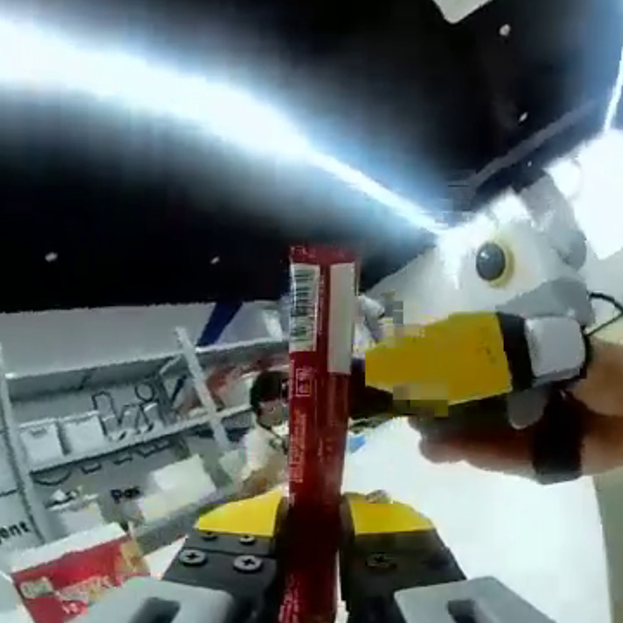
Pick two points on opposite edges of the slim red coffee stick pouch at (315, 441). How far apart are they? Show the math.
Physical span ≈ 1.7 cm
Edges: (289, 441), (344, 443)
Span in the image = √((344 − 289)² + (443 − 441)²) = 55 px
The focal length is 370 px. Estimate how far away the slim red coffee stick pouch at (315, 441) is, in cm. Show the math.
Depth = focal length × physical span / span in the image = 370 × 1.7 / 55 = 11.4 cm
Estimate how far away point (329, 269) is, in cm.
11.3
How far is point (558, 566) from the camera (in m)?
0.24
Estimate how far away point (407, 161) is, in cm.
328.2
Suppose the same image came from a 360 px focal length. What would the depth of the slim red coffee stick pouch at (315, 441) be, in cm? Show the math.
Depth = focal length × physical span / span in the image = 360 × 1.7 / 55 = 11.1 cm
